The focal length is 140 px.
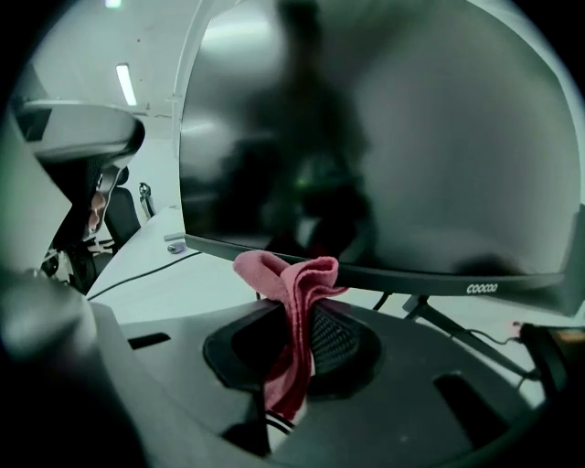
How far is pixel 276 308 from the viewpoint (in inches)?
3.32

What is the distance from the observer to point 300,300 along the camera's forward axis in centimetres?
9.2

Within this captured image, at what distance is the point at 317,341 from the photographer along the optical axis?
0.275 feet

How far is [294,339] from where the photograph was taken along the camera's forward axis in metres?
0.091

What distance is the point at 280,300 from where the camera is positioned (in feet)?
0.309

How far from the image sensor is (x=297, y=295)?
0.303 ft

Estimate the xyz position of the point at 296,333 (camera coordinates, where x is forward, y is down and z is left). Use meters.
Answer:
(0.091, 0.078, -0.001)

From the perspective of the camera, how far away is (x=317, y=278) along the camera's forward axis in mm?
97

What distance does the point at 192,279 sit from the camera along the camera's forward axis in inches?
10.69

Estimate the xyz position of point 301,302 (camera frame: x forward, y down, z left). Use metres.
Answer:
(0.092, 0.051, -0.004)

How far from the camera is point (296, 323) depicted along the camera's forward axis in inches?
3.55
